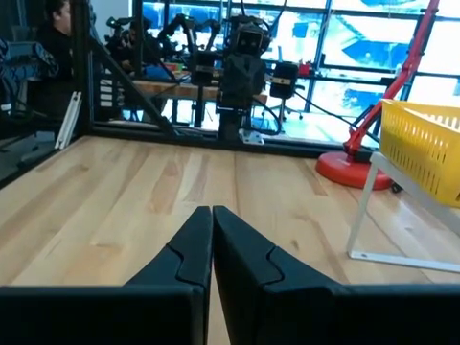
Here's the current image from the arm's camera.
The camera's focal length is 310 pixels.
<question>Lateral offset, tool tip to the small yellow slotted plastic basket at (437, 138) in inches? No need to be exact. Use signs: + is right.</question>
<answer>7</answer>
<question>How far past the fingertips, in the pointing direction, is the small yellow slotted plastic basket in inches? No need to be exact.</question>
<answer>5</answer>
